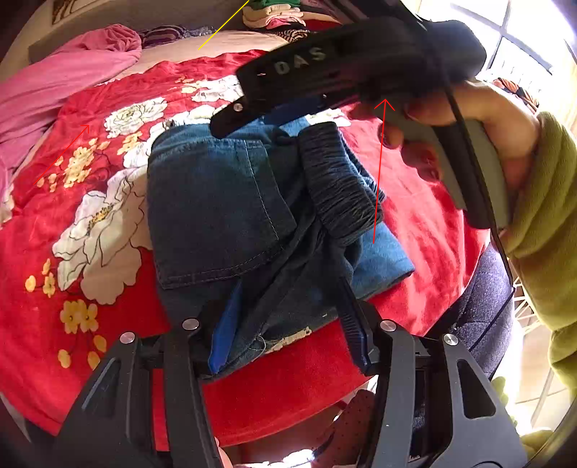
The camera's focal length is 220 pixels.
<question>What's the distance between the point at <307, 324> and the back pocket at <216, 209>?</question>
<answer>91 millimetres.</answer>
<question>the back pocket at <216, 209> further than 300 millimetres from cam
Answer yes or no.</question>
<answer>No.</answer>
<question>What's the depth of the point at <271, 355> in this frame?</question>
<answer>132 millimetres.</answer>
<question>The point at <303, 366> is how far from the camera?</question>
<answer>132 millimetres.</answer>
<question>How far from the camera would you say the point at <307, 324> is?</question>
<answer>129 millimetres.</answer>
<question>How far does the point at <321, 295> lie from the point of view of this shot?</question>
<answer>129 millimetres.</answer>
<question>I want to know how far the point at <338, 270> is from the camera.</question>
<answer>131 millimetres.</answer>
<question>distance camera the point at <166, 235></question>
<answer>131 millimetres.</answer>
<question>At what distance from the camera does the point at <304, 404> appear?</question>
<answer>120 millimetres.</answer>
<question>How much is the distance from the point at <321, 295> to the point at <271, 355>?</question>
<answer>55 millimetres.</answer>
